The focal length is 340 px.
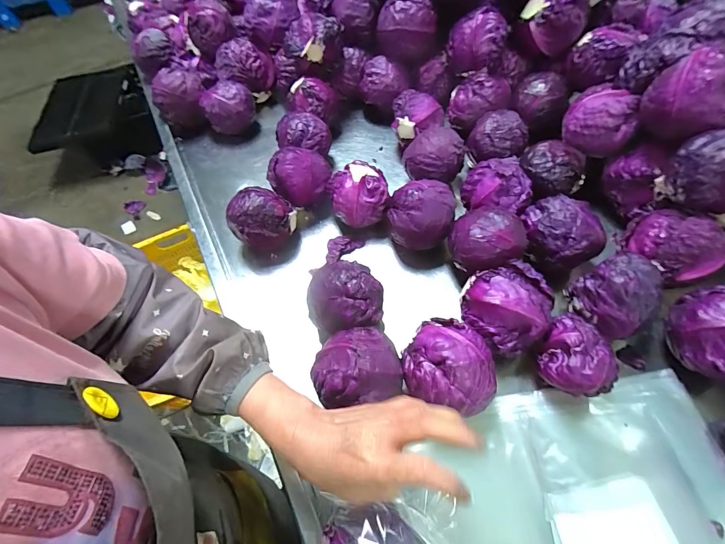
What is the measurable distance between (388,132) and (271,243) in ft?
1.221

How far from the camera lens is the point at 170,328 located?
11.17 inches

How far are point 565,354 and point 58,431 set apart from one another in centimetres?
44.7

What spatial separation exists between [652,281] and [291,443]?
1.427 feet

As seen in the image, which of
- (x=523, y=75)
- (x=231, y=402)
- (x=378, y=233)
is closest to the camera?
(x=231, y=402)

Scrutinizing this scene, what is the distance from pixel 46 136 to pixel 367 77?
1869 mm

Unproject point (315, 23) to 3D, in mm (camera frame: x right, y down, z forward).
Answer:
(-90, -475, 650)

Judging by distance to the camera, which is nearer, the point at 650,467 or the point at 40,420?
the point at 40,420

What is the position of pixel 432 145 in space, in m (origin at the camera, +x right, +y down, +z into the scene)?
(0.115, -0.208, 0.559)

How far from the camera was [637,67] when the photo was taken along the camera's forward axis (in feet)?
1.661

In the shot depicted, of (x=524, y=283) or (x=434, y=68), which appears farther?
(x=434, y=68)

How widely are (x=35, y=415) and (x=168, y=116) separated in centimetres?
72.4

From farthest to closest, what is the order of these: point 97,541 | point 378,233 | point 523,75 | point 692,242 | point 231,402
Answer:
point 523,75 → point 378,233 → point 692,242 → point 231,402 → point 97,541

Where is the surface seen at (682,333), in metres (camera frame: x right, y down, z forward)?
(0.384, 0.074, 0.408)

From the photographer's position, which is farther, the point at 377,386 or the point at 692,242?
the point at 692,242

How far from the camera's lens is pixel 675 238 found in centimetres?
43.2

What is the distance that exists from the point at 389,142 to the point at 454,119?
13.3 cm

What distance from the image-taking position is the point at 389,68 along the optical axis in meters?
0.674

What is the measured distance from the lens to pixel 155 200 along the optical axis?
5.917 feet

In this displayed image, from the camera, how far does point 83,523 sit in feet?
0.551

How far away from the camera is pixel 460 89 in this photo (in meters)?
0.664

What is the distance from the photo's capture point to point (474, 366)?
1.175 feet

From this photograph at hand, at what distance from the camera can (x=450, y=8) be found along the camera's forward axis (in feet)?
2.247
